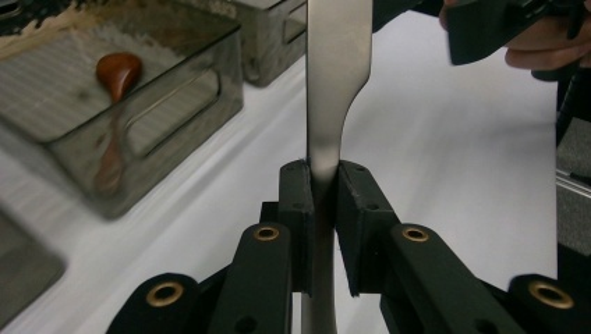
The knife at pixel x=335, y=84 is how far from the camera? Somewhere near 92 mm.
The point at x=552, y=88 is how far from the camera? Somewhere near 341 mm.
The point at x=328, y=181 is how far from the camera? Somewhere near 101 mm.
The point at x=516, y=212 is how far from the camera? Somewhere near 232 mm.
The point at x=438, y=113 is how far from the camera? Somewhere near 301 mm.
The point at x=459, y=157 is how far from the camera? Somewhere near 264 mm.
